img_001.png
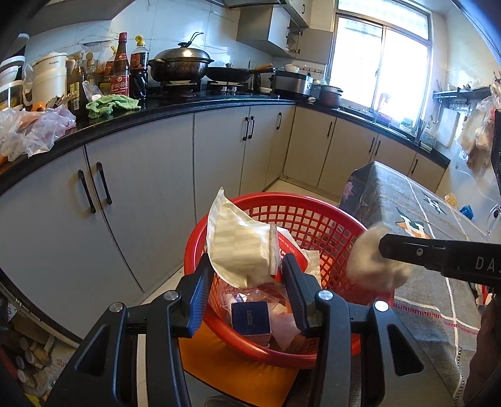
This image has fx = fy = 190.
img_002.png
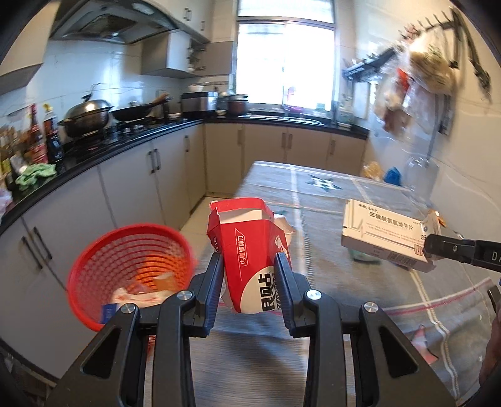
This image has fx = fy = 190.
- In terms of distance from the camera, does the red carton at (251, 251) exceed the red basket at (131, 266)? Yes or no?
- no
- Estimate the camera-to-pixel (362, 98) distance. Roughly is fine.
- 133 cm
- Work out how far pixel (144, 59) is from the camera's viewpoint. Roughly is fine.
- 110 cm
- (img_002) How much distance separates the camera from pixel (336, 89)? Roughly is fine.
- 162 cm
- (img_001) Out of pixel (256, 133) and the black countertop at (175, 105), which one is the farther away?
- pixel (256, 133)
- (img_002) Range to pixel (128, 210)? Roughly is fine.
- 82 cm
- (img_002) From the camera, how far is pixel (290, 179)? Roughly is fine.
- 52 cm
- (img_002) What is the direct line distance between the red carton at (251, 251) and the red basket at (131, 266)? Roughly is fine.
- 30 cm
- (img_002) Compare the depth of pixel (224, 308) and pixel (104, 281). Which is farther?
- pixel (104, 281)
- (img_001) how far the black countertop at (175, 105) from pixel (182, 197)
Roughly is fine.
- 36 cm
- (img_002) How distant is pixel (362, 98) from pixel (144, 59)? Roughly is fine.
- 197 cm
